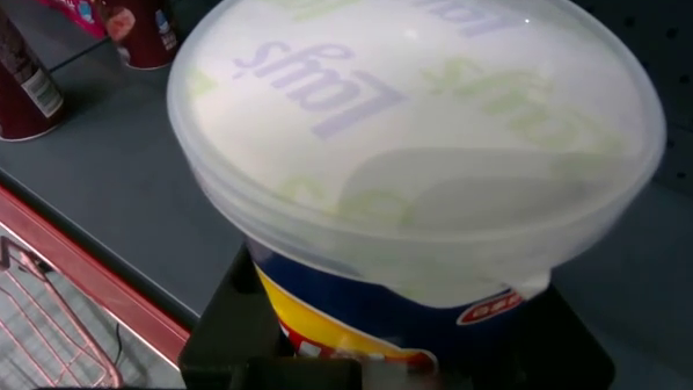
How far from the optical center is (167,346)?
250 mm

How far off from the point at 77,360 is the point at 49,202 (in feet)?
3.479

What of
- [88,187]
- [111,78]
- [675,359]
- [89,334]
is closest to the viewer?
[675,359]

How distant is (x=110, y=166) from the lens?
315 millimetres

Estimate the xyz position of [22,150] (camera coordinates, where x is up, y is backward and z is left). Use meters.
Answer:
(0.038, -0.320, 0.273)

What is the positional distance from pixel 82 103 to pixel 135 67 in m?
0.063

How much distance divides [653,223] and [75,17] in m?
0.596

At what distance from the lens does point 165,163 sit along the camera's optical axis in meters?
0.320

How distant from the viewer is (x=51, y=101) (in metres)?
0.325

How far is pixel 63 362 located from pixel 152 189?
111.7 cm

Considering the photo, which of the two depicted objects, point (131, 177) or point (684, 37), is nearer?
point (684, 37)

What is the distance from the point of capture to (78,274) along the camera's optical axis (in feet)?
0.923

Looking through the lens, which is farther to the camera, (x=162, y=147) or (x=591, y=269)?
(x=162, y=147)

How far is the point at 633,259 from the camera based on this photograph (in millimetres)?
282

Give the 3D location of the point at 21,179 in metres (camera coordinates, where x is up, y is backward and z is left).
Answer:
(0.013, -0.301, 0.258)

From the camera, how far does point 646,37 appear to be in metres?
0.264

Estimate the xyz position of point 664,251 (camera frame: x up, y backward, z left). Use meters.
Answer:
(-0.042, -0.288, -0.240)

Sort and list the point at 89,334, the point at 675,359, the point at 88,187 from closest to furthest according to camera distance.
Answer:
the point at 675,359
the point at 88,187
the point at 89,334

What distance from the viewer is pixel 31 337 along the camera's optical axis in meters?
1.112

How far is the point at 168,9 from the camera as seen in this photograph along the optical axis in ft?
1.192

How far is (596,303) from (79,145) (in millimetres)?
421

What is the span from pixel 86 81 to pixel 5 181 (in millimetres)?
123

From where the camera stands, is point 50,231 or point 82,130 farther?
point 82,130
